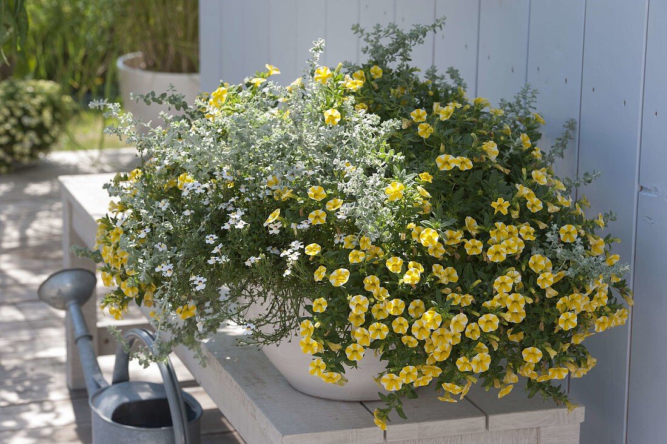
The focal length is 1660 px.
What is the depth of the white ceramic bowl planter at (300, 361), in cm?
246.4
